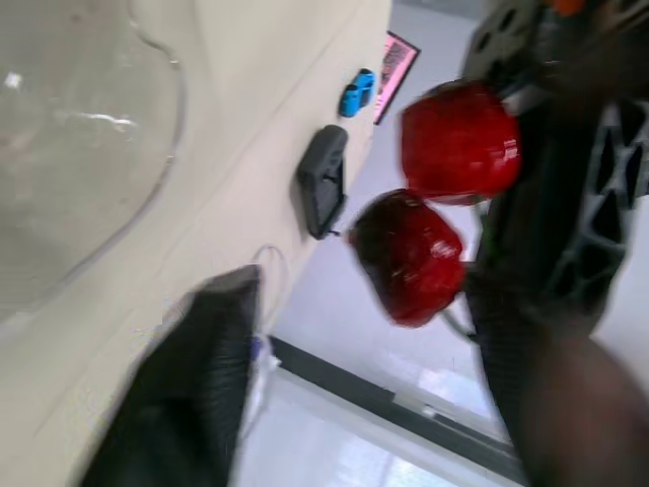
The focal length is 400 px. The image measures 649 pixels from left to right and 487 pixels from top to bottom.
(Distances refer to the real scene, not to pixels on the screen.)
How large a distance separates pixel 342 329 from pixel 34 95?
2.490 ft

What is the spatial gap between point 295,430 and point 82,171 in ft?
2.294

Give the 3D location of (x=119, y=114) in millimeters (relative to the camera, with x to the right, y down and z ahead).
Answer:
(-106, -68, 204)

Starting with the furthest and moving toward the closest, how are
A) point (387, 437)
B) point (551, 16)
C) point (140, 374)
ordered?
1. point (387, 437)
2. point (551, 16)
3. point (140, 374)

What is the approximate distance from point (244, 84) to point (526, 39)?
0.252m

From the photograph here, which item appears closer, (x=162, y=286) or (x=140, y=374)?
(x=140, y=374)

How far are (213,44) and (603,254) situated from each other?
24.8 centimetres

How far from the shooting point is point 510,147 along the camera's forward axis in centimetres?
9.1

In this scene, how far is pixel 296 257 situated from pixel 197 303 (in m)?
0.591

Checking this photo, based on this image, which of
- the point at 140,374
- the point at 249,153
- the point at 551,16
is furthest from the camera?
the point at 249,153

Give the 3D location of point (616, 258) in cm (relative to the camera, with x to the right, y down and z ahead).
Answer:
(6.5, 0.3, 8.8)

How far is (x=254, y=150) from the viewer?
36.7 cm

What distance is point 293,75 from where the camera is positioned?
1.258 feet

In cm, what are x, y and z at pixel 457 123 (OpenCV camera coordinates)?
(3.1, -2.8, 9.2)

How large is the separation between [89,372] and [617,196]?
29.5 centimetres

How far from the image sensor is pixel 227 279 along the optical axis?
0.104m

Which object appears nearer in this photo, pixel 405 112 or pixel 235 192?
pixel 405 112

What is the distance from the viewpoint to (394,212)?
98 millimetres

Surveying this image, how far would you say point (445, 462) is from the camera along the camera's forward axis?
748 mm

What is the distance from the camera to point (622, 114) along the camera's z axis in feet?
0.267

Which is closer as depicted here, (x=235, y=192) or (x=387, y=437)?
(x=235, y=192)

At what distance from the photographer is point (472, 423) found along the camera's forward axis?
76.7 centimetres

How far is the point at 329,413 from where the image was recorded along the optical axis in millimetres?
789
